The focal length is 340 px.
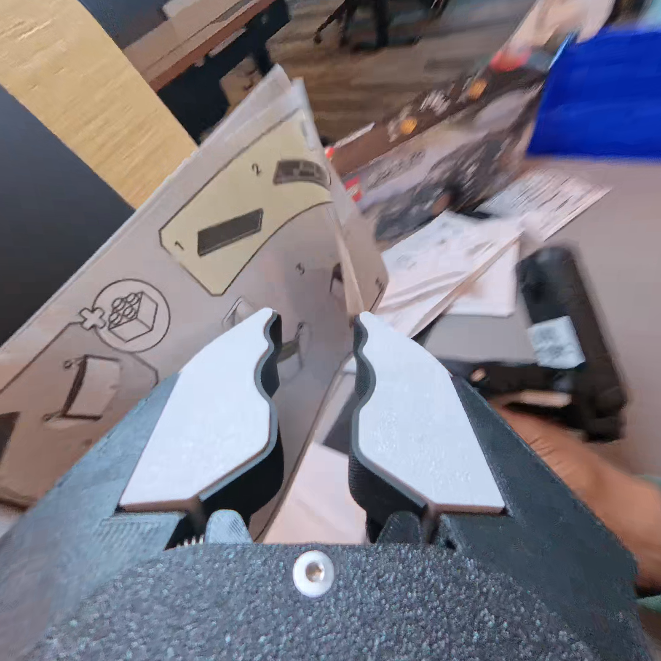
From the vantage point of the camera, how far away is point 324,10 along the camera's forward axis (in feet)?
12.01

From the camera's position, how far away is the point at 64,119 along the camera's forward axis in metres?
0.12

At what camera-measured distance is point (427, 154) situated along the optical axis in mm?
378

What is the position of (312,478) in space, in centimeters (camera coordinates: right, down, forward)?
(-1.8, 14.4, 32.2)

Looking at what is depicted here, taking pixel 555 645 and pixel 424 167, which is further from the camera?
pixel 424 167

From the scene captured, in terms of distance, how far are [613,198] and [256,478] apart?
534 mm

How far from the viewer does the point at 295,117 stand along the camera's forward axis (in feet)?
0.45

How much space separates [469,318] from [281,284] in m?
0.30

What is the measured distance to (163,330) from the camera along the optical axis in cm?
11.4

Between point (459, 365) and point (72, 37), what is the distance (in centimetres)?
22.3

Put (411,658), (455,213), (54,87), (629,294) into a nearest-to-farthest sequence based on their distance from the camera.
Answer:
(411,658) < (54,87) < (629,294) < (455,213)

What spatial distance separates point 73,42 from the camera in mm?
123

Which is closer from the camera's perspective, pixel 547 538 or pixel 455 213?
pixel 547 538

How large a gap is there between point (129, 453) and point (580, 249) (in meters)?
0.47

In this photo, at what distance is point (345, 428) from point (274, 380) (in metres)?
0.26

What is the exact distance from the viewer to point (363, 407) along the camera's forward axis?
0.09 meters

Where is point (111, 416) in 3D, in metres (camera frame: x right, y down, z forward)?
(-0.072, 0.029, 0.108)

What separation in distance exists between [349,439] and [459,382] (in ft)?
0.88

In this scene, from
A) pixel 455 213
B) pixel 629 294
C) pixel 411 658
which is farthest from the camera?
pixel 455 213

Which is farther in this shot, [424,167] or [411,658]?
[424,167]

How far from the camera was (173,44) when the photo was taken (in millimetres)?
1414

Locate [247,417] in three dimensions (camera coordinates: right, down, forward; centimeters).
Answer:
(-2.0, 2.1, 7.8)

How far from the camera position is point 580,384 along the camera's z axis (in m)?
0.21
